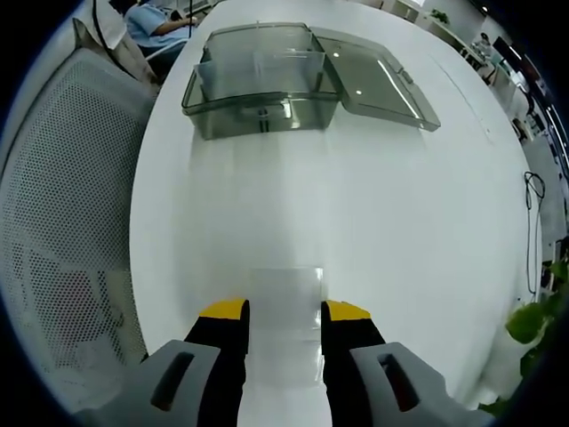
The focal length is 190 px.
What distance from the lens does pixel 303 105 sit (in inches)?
4.54

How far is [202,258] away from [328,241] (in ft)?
0.31

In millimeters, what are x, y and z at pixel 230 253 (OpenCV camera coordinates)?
(-39, 26, 129)

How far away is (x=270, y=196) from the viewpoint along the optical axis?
13.9 centimetres

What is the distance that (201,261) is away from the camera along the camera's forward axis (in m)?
0.13

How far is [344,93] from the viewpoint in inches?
4.41

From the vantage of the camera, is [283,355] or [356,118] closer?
[283,355]

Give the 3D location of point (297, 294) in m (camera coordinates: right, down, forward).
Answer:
(0.009, 0.054, 0.125)

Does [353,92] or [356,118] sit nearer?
[353,92]

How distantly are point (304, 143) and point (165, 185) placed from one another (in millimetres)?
125

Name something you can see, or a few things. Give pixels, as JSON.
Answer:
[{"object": "short clear divider", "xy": [284, 281]}]

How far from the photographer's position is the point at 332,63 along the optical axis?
117 mm

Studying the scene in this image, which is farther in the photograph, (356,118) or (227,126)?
(356,118)

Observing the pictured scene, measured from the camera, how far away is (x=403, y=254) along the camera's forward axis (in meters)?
0.13

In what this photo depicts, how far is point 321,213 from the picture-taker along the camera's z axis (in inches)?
5.39

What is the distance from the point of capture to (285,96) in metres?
0.10

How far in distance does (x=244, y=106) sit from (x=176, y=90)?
0.15m

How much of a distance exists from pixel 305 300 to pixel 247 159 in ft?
0.38
